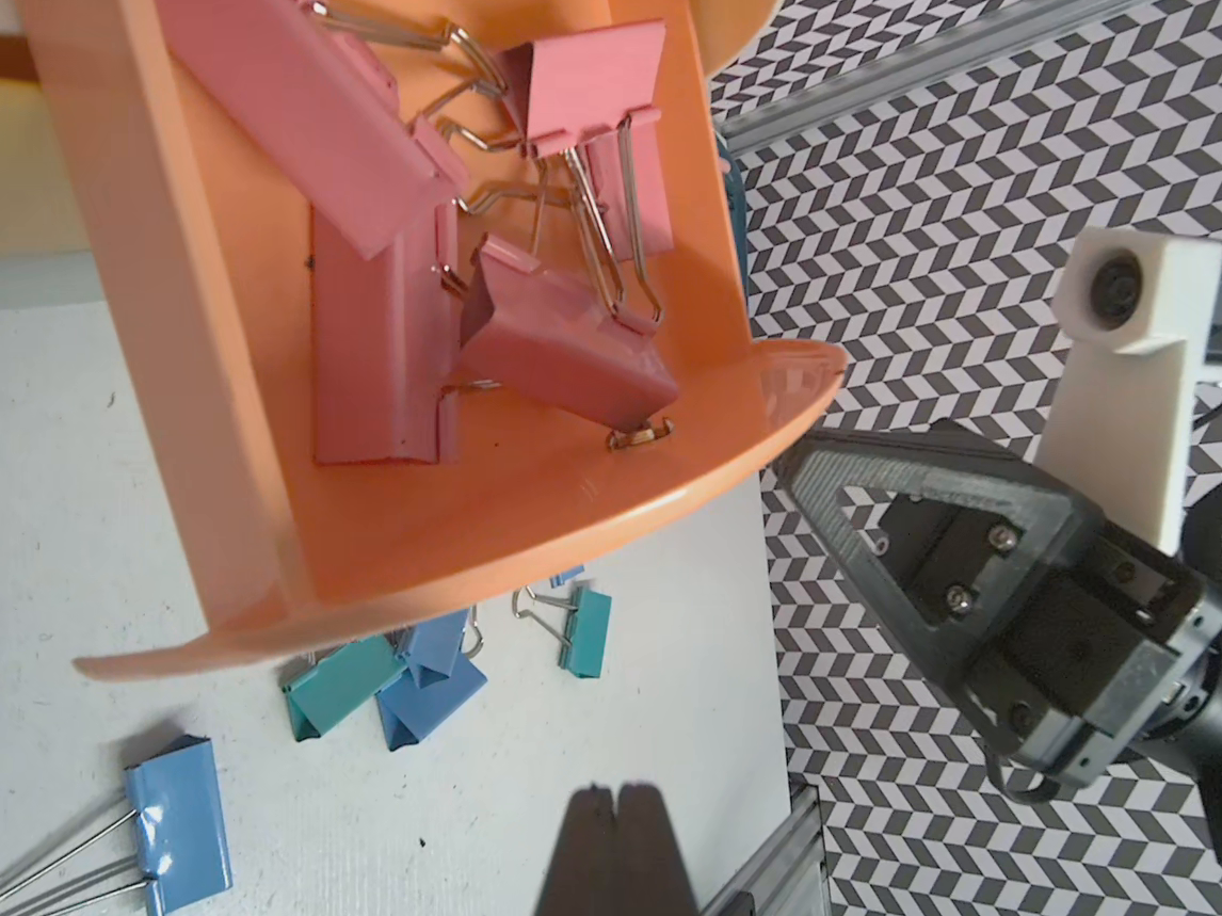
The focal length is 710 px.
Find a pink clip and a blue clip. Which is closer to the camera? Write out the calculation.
Pink clip: pixel (296, 79), depth ≈ 11.4 cm
Blue clip: pixel (417, 706), depth ≈ 34.7 cm
Depths: 11.4 < 34.7
Closer: pink clip
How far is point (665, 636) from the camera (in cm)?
58.4
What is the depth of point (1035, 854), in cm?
69.9
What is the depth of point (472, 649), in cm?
40.1
